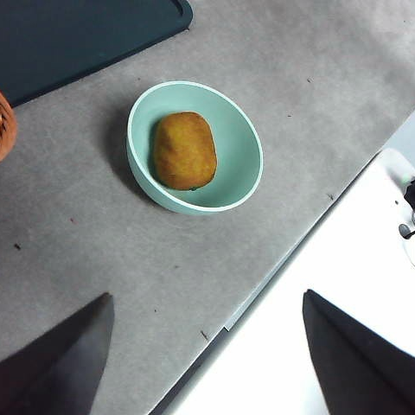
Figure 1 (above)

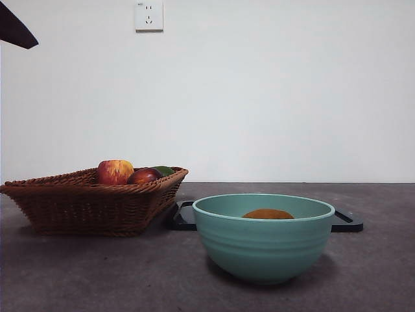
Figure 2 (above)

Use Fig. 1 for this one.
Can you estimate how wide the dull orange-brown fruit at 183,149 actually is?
5.4 centimeters
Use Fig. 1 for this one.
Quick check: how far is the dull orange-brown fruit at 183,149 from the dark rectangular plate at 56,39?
16.1 centimeters
